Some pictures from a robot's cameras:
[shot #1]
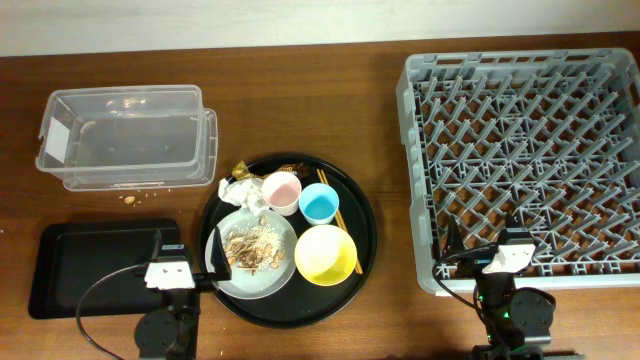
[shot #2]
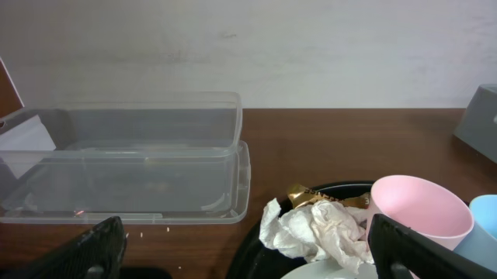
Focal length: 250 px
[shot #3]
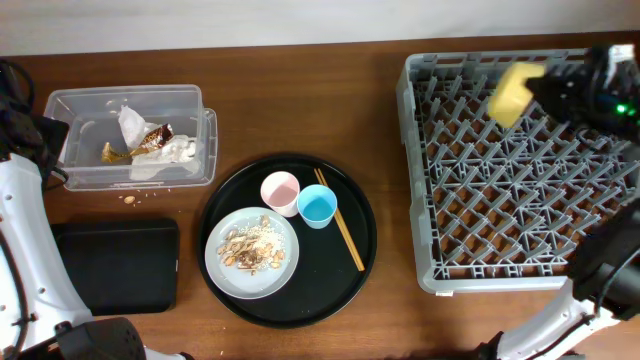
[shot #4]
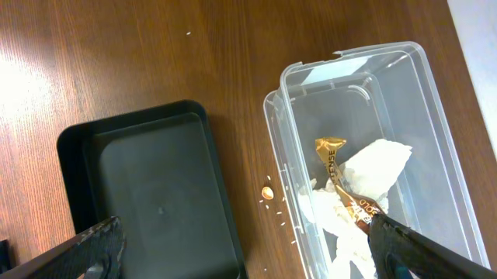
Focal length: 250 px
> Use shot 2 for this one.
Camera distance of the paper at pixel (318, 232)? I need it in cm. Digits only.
25
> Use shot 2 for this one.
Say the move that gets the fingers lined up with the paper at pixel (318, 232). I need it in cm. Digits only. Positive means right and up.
[7, -12]
